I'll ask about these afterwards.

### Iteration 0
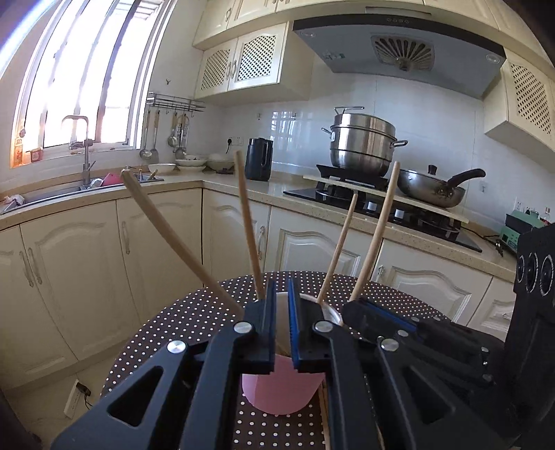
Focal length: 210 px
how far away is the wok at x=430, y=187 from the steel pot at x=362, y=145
Going straight from the steel pot at x=362, y=145 to the wok at x=430, y=187 covers 11.5 inches.
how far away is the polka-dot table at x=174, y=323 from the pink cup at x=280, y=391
The real-world distance between the pink cup at x=280, y=391 and the polka-dot table at x=174, y=323 is approximately 7.2 inches.

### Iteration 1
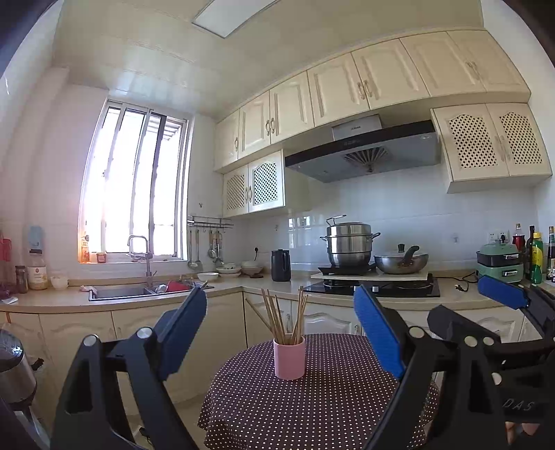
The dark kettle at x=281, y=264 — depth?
The depth of the dark kettle at x=281, y=264 is 57.8 inches.
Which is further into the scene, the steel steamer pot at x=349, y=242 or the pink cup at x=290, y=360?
Ranking the steel steamer pot at x=349, y=242 and the pink cup at x=290, y=360 by depth, the farther comes out as the steel steamer pot.
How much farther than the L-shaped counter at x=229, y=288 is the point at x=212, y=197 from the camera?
Relative to the camera, the point at x=212, y=197 is deeper than the L-shaped counter at x=229, y=288 by 22.7 inches.
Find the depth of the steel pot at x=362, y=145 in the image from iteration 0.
The distance between the lens and the steel pot at x=362, y=145 in the image from iteration 0 is 27.4 inches.
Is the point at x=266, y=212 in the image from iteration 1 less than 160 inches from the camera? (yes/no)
Yes.
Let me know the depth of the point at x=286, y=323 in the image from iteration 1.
The camera is separated from the point at x=286, y=323 in the image from iteration 1 by 43.4 inches.
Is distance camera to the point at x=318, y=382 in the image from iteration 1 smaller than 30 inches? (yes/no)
Yes.
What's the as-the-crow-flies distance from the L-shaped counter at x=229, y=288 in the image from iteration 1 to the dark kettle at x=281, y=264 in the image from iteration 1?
The vector from the L-shaped counter at x=229, y=288 in the image from iteration 1 to the dark kettle at x=281, y=264 in the image from iteration 1 has a length of 15.6 inches.
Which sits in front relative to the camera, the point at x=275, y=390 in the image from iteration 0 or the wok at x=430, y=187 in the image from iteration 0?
Comparing the point at x=275, y=390 in the image from iteration 0 with the wok at x=430, y=187 in the image from iteration 0, the nearer to the camera is the point at x=275, y=390 in the image from iteration 0.
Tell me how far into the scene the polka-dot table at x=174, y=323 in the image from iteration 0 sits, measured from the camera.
The z-distance from the camera to the polka-dot table at x=174, y=323 in the image from iteration 0 is 9.7 inches.
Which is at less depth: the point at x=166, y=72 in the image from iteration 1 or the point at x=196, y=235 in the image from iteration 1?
Depth-wise, of the point at x=166, y=72 in the image from iteration 1 and the point at x=196, y=235 in the image from iteration 1, the nearer is the point at x=166, y=72 in the image from iteration 1.
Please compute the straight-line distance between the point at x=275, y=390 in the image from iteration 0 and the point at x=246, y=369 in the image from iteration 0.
distance from the point at x=275, y=390 in the image from iteration 0 to the point at x=246, y=369 in the image from iteration 0 is roughly 4.1 inches
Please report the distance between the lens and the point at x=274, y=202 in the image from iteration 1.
Relative to the camera, the point at x=274, y=202 in the image from iteration 1 sits at a depth of 59.8 inches.
